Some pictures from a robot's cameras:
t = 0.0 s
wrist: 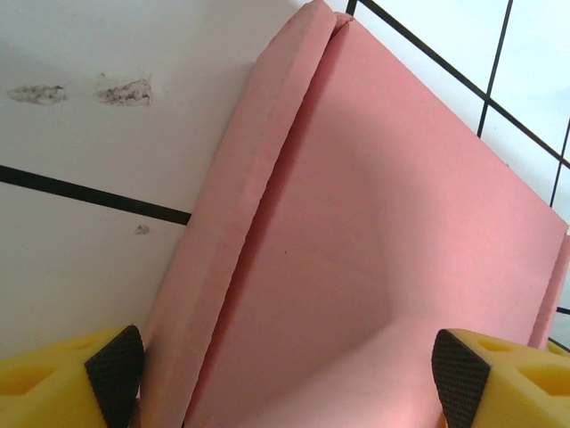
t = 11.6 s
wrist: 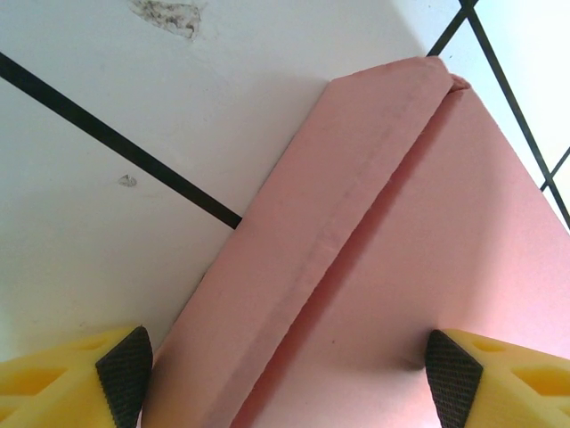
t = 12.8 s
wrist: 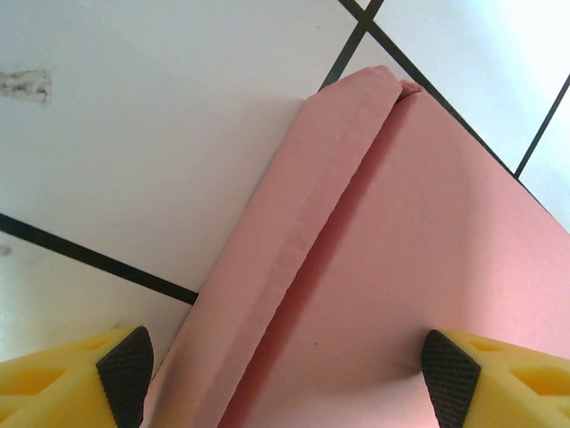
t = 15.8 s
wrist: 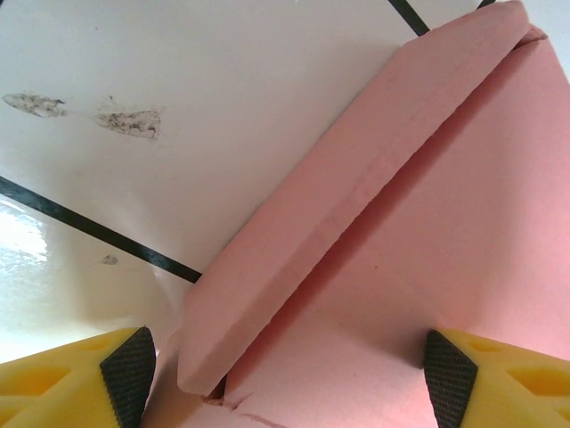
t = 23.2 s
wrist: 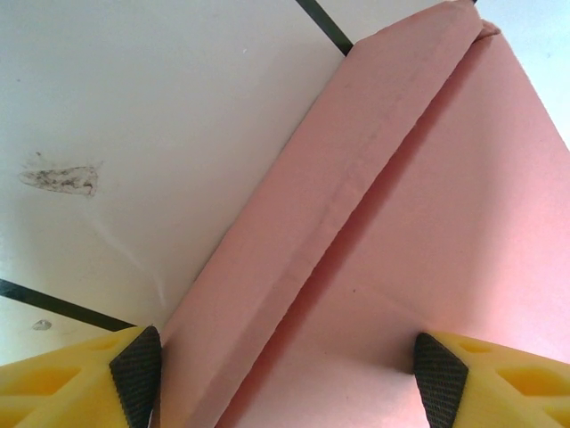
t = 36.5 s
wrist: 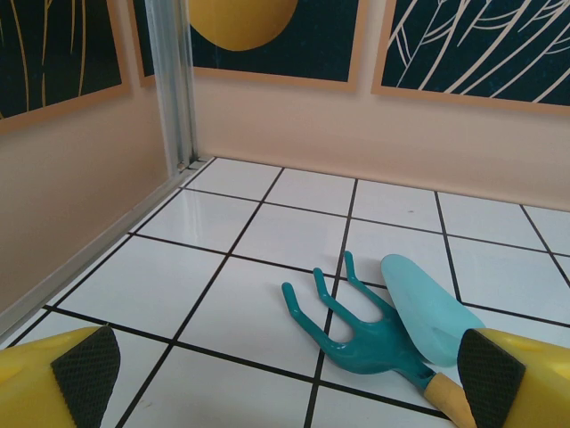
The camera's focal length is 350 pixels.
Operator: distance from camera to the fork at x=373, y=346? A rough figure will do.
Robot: About 9 inches
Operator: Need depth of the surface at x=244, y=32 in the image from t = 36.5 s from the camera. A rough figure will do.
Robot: About 18 inches
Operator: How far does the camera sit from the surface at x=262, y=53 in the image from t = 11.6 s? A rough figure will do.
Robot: About 3 inches
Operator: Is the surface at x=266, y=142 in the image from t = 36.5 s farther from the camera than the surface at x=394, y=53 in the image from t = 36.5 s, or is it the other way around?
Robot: The surface at x=266, y=142 in the image from t = 36.5 s
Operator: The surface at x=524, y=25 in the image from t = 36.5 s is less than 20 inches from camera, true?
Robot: Yes
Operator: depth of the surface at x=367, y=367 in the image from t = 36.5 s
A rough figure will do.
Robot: About 9 inches
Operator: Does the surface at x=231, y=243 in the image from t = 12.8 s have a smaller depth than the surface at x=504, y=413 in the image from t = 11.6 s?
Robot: No
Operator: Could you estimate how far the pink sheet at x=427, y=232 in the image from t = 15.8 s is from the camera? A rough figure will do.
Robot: About 3 inches
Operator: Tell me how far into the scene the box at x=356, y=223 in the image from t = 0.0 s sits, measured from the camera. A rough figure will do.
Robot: About 4 inches
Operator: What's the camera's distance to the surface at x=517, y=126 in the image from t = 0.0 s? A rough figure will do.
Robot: About 8 inches
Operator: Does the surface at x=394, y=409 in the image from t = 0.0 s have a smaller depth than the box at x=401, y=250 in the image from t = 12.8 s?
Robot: No
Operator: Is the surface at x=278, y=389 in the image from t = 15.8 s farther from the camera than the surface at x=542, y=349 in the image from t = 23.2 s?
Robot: No
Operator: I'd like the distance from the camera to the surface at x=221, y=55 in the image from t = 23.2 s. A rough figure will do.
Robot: About 3 inches
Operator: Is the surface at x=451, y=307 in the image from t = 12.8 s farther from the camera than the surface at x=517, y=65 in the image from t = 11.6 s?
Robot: No
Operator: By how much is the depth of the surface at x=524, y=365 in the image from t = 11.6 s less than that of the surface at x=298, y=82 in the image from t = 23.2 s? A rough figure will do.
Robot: 1 inch
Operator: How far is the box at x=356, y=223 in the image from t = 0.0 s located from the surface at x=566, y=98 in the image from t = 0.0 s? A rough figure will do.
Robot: About 9 inches
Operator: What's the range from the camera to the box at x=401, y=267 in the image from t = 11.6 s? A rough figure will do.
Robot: About 3 inches
